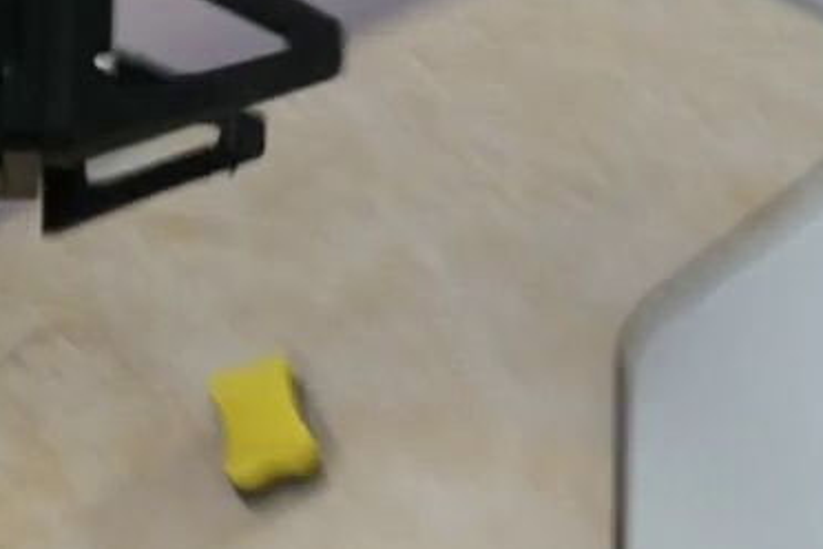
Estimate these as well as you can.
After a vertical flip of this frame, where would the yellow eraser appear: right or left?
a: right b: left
b
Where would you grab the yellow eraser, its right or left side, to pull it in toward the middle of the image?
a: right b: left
a
